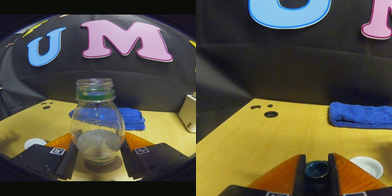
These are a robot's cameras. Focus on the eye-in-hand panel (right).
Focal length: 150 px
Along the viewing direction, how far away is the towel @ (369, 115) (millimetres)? 533 mm
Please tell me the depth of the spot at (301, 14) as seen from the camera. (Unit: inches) 16.9 in
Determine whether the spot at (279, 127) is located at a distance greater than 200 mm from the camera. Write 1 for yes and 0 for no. 1
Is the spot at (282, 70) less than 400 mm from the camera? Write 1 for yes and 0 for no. 0
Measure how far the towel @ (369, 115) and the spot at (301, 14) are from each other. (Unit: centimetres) 49.5 cm
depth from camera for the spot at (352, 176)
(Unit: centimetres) 9.3 cm
